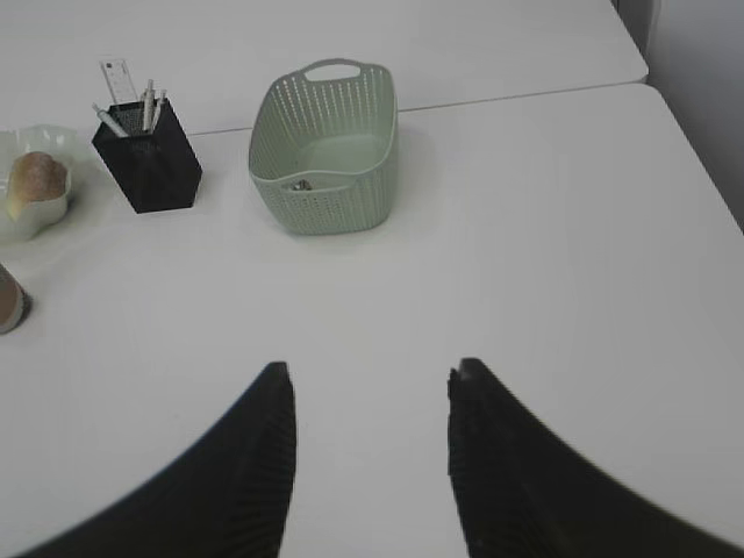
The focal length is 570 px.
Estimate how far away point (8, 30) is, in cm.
113.2
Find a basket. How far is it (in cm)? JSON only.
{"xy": [328, 152], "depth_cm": 71.9}
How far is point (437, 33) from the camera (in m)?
0.87
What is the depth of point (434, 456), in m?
0.45
